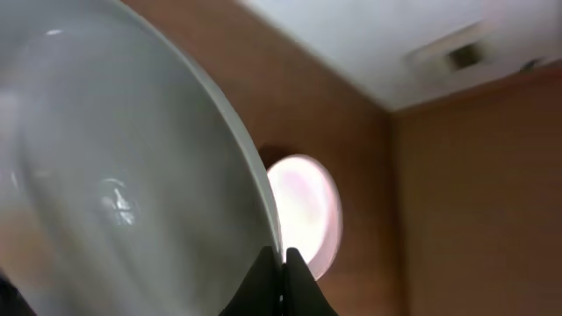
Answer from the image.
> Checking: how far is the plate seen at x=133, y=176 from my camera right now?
121mm
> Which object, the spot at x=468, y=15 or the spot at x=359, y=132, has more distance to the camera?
the spot at x=359, y=132
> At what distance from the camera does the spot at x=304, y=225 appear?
452mm
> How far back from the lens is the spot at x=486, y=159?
637mm
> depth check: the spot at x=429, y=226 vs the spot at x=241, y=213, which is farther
the spot at x=429, y=226
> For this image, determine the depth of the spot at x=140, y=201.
123mm
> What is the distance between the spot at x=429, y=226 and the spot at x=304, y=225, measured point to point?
405mm
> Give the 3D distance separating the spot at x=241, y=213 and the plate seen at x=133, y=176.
50mm
